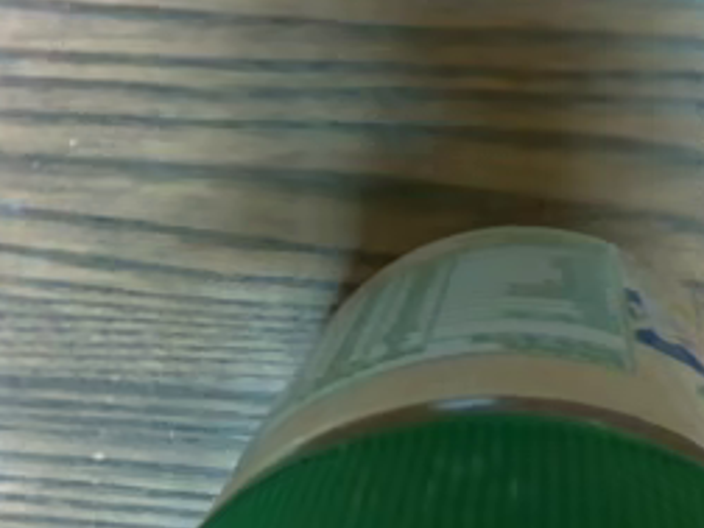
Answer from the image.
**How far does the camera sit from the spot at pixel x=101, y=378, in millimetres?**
149 mm

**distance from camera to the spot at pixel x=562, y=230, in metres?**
0.122 m

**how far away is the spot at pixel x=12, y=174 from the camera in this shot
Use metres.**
0.141 m

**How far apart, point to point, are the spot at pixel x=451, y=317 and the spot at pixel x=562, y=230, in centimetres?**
3.9 cm

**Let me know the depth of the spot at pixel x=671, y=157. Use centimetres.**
12.1 cm

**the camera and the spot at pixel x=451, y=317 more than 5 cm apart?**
Yes

